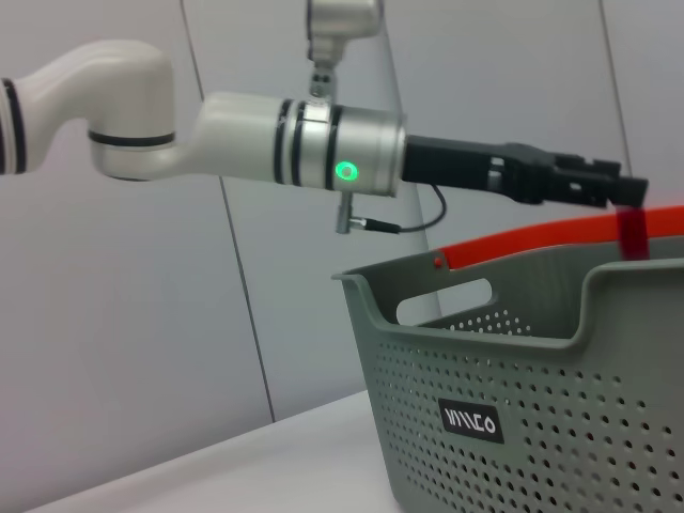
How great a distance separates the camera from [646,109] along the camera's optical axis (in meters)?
0.552

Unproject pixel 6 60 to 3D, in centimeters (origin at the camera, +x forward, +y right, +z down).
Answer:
(75.1, -39.3, -23.1)

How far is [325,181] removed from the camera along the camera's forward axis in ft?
1.748

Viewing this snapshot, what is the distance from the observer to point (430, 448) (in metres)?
0.443

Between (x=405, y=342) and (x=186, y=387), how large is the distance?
48.1cm

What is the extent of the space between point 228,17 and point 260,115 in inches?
15.56

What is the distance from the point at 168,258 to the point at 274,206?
155mm

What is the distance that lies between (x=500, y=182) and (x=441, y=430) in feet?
0.670

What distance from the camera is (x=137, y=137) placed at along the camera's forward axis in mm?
537

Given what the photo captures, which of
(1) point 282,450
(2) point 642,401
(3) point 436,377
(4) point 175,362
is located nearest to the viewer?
(2) point 642,401

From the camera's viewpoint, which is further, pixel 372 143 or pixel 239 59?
pixel 239 59

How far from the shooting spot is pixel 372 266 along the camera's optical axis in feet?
1.832

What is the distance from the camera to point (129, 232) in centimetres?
80.8

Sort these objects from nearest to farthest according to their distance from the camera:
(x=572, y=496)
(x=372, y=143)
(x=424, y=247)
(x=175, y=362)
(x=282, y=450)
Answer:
(x=572, y=496), (x=372, y=143), (x=282, y=450), (x=175, y=362), (x=424, y=247)

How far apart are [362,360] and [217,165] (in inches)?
7.94

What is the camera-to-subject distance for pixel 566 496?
1.106 feet

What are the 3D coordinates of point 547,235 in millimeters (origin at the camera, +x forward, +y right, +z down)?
(624, 191, -24)

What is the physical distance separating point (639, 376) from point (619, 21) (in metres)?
0.391

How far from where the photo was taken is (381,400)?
500mm

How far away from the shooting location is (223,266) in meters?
0.856

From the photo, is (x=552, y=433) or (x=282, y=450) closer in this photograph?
(x=552, y=433)

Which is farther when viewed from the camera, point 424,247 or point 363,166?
point 424,247

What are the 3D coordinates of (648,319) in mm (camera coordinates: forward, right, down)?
(276, 127, 25)
